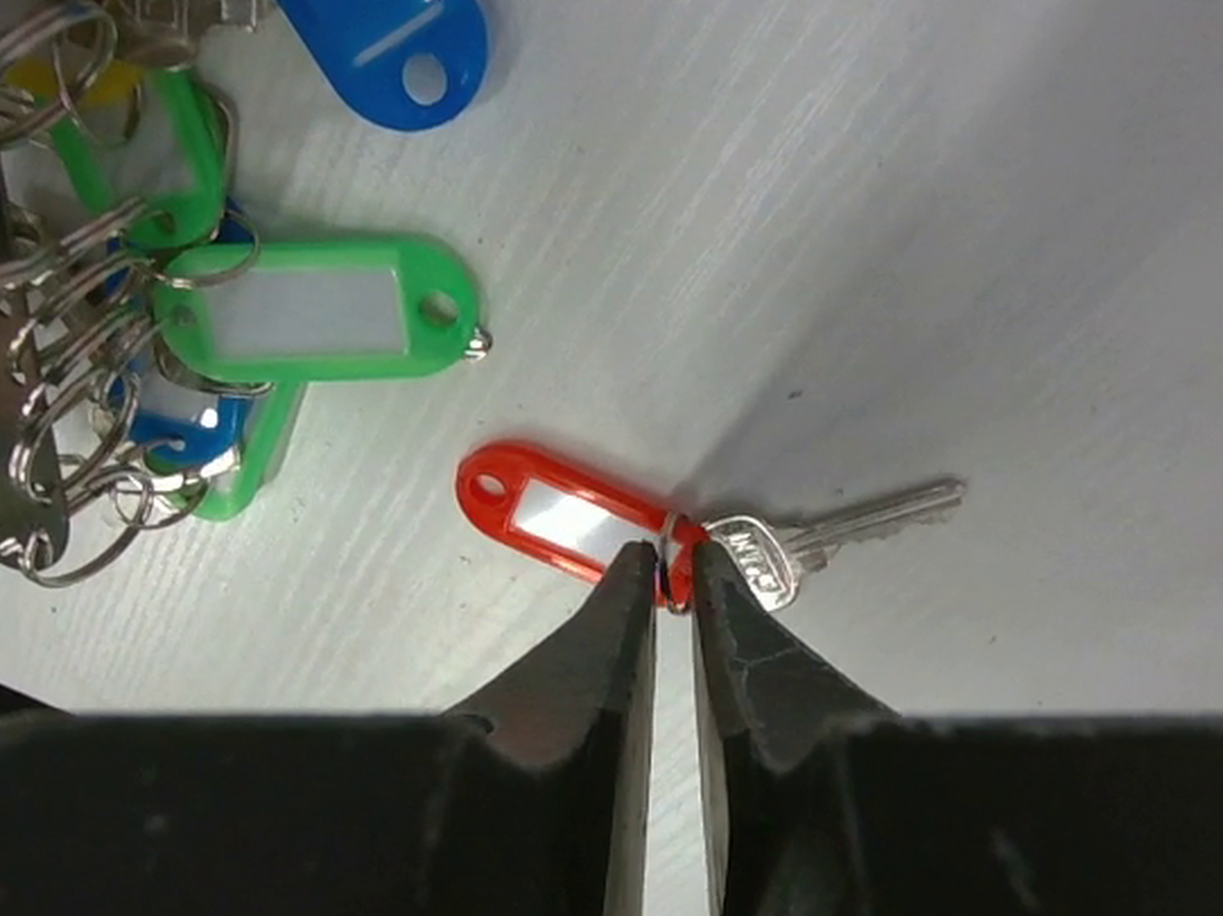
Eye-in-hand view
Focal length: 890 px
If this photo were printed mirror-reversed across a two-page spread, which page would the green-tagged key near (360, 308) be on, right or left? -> right
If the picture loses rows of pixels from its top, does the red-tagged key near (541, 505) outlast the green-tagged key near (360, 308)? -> yes
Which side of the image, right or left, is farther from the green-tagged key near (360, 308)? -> right
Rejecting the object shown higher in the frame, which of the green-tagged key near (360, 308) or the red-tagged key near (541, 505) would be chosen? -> the red-tagged key
